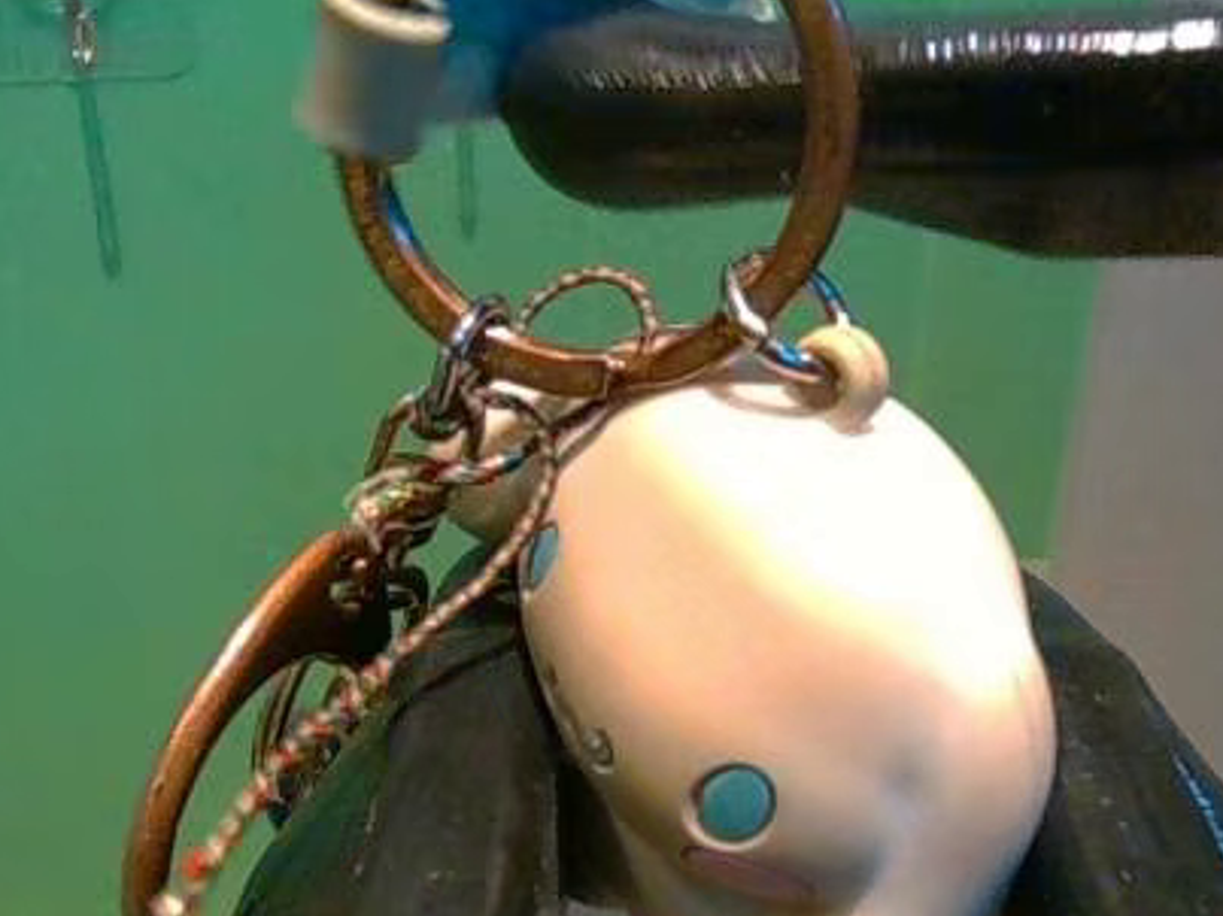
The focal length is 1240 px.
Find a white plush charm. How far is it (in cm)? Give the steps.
Position in the image: (775, 617)
Edge pixels: (600, 795), (1046, 678)
Span in the image = √((1046 − 600)² + (795 − 678)²) = 461 px
Physical span ≈ 2.6 cm
Distance from the camera = focal length × physical span / span in the image = 1240 × 2.6 / 461 = 7.0 cm
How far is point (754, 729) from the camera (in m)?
0.066
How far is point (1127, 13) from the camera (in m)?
0.083
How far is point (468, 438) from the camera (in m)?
0.079
